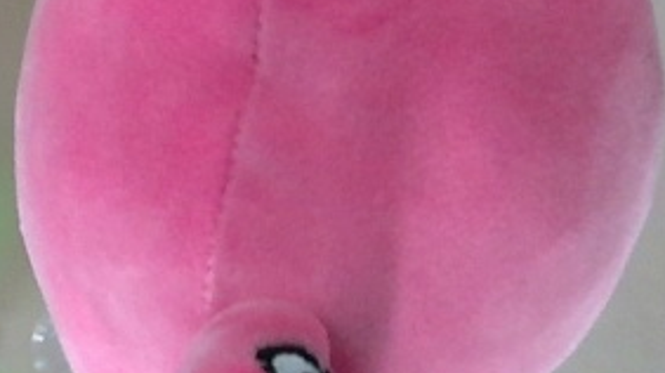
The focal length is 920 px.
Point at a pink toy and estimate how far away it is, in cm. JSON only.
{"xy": [343, 93], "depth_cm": 14.8}
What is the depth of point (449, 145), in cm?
15.1
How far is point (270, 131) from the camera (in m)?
0.145
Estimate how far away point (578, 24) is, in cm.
16.3
